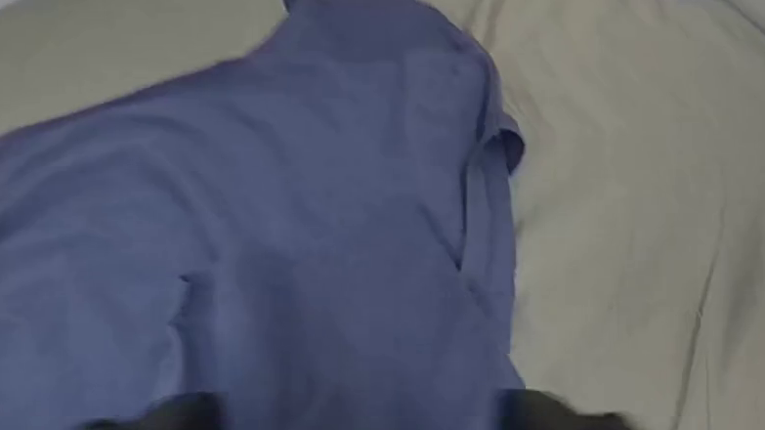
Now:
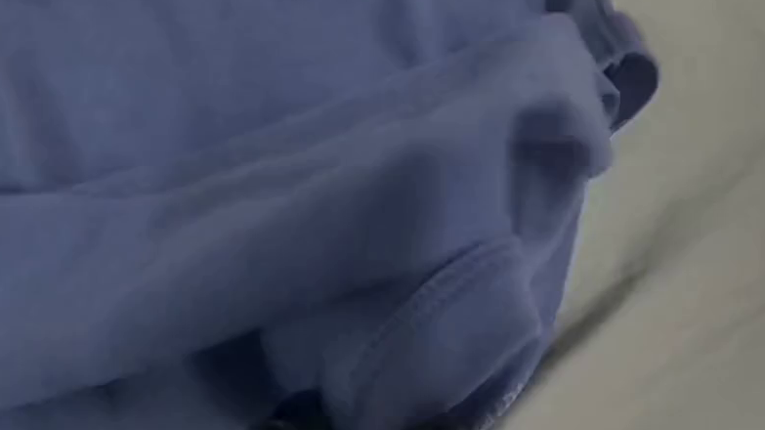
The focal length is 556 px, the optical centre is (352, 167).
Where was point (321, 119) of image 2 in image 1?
[358, 184]
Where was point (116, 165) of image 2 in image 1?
[251, 211]
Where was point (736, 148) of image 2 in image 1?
[566, 183]
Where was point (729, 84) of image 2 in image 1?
[567, 155]
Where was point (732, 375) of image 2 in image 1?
[557, 277]
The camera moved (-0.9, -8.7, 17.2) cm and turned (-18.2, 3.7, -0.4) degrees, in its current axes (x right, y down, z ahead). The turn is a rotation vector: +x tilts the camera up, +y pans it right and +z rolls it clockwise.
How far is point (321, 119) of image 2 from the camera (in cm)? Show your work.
In image 1: (358, 184)
Lens distortion: small
With the camera's turn undone = (358, 184) rotated by (18.2, -3.7, 0.4) degrees = (322, 3)
Shift in y = 3 - 119 = -116 px
Pixels from centre = 3 - 167 = -164 px
Depth = (focal length * move down - pixels from centre * move ahead) / shift = (556 * (-8.7) - (-164) * 17.2) / (-116) = (-4837.2 - (-2820.8)) / (-116) = -2016.4 / (-116) = 17.4 cm
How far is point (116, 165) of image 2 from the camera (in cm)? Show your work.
In image 1: (251, 211)
Lens distortion: too large to triangulate
Estimated depth ~ 18.4 cm
